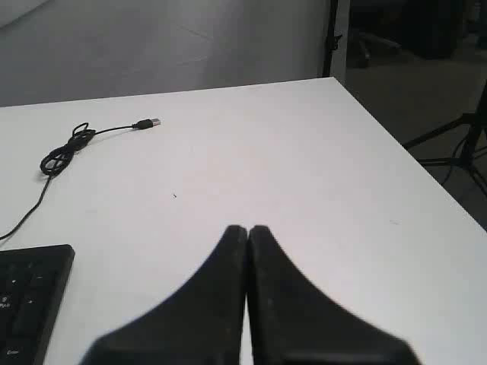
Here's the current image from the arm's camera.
Q1. By how much should the gripper move forward to bring its tips level with the keyboard seen at 34,274?
(1) 0.298 metres
(2) 0.088 metres
(3) 0.162 metres
A1. 3

Q2. Looking at the image, how far left or right of the fingertips is the keyboard seen at 34,274?
(1) right: 0.171 metres
(2) left: 0.171 metres
A2. 2

Q3. Which vertical way does the arm shift, in its camera's picture, to aim straight at the keyboard seen at 34,274?
(1) down
(2) up
A3. 1

